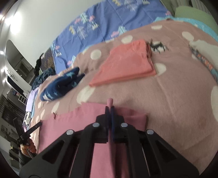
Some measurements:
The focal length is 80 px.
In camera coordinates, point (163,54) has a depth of 23.5 cm.
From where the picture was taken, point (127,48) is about 34.5 cm away.
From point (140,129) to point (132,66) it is 15.9 cm.
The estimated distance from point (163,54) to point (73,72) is 42.0 cm.
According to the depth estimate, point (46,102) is 52.8 cm from the camera.
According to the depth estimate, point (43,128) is 25.3 cm from the camera.
